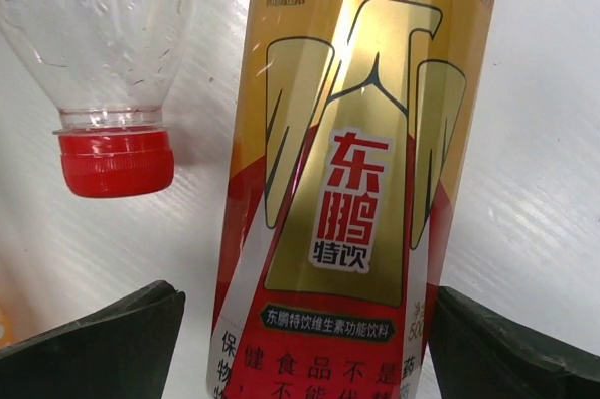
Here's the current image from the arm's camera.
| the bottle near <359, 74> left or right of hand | right |
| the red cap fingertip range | 2.8 in |
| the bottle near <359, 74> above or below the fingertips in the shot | above |
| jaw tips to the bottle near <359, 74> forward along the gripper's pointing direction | 0.4 in |
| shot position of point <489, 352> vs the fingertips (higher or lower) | lower |
